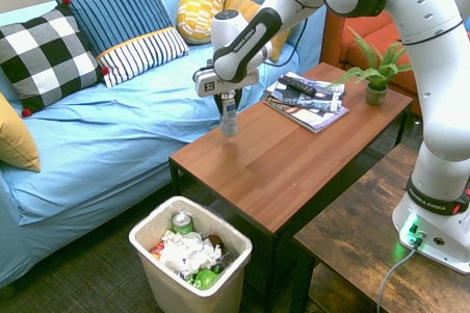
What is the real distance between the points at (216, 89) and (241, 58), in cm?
25.4
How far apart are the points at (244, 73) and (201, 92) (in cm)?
23.1
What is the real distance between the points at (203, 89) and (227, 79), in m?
0.181
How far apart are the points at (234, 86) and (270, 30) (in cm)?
35.6
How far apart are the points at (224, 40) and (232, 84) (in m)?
0.178
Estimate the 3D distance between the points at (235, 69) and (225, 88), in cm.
23.0
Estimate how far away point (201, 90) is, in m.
1.210
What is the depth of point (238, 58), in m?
1.003
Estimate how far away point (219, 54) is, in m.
1.032
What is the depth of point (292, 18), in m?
0.916
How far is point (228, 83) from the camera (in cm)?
123.5
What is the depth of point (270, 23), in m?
0.917
